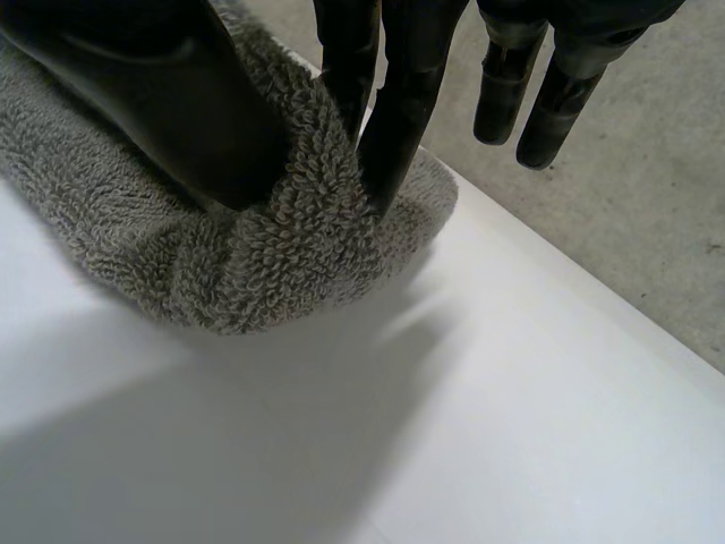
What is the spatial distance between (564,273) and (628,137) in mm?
195

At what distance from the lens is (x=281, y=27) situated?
2.423 feet

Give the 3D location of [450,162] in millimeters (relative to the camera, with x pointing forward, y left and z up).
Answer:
(639, -131, 151)

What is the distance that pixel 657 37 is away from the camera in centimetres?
50.0

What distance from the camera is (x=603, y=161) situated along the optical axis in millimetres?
547

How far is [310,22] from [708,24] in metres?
0.526

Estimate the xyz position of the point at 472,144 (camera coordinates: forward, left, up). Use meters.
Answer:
(0.621, -0.159, 0.173)

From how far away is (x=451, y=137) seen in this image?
0.634 m

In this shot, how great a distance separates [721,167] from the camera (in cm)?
49.2

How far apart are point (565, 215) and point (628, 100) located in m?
0.150

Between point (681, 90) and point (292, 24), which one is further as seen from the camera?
point (292, 24)

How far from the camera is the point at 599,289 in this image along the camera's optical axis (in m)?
0.537

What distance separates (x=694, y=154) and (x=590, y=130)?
0.113 m

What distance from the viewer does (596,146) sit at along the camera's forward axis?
54.8cm

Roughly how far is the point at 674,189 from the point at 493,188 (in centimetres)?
21.0

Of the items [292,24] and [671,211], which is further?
[292,24]

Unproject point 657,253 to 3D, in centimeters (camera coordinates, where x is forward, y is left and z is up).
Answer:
(53.5, -36.2, 1.8)

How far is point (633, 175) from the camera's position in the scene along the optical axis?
1.750 feet

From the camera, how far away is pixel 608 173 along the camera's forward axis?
54.7 cm

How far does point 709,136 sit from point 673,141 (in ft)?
0.108
